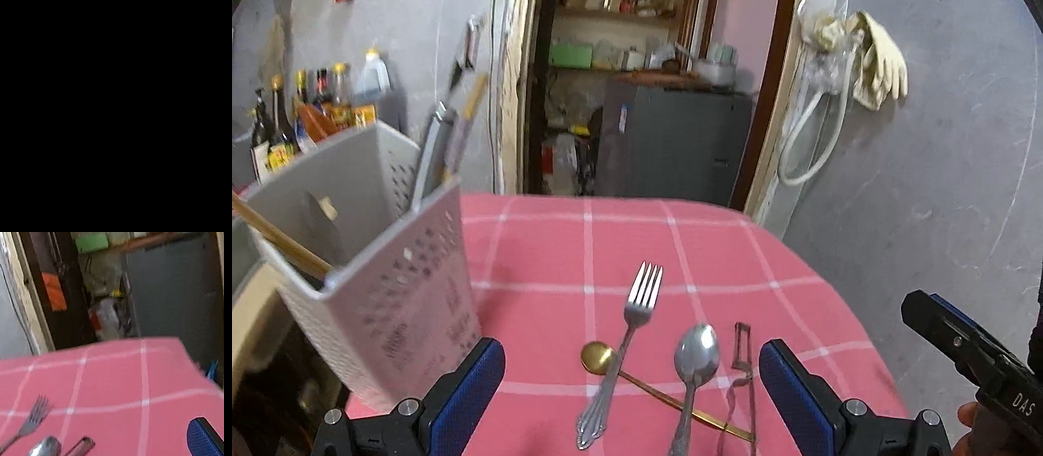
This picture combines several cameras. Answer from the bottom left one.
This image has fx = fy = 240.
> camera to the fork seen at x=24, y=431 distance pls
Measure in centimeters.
28.6cm.
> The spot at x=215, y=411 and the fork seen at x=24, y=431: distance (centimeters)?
24.3cm.
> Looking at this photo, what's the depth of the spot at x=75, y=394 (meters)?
0.333m.
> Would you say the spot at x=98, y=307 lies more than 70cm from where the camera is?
Yep.
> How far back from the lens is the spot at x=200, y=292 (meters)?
1.075m.
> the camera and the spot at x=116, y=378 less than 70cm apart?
Yep.
